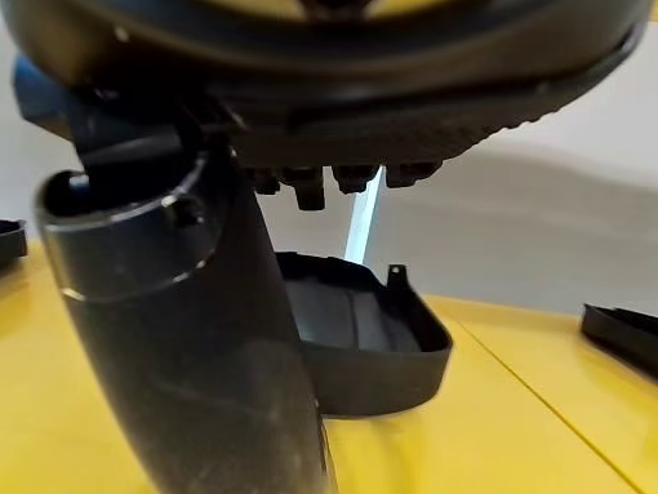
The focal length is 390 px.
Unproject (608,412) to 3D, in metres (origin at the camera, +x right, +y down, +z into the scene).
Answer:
(0.195, 0.116, 0.276)

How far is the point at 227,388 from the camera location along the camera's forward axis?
0.067 m

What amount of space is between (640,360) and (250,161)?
43.9 centimetres

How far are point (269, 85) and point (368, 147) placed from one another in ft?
0.080

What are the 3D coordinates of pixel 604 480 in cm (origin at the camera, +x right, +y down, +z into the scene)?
(14.2, 12.1, 20.1)

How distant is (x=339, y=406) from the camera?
0.215 m

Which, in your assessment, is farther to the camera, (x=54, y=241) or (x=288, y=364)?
(x=288, y=364)

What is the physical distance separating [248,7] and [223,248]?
3.3 cm

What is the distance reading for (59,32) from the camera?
0.047 m

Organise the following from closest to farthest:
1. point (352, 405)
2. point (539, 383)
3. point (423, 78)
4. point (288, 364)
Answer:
point (423, 78), point (288, 364), point (352, 405), point (539, 383)

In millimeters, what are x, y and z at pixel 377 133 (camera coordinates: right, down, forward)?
(8, -18, 64)

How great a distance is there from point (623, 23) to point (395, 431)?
21.1 centimetres

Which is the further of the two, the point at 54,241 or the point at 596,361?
the point at 596,361

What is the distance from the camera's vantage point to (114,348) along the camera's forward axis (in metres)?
0.061

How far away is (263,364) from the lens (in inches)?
2.78

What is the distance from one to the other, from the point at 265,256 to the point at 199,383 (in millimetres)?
25

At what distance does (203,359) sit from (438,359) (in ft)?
0.616

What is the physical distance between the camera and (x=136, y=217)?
5.3 cm

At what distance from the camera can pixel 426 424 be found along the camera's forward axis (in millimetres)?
226

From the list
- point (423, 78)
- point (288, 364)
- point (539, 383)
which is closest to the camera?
point (423, 78)

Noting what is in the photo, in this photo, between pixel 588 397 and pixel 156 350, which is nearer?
pixel 156 350

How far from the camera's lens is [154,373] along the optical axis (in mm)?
63

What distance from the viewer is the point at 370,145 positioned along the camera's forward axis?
2.73 inches
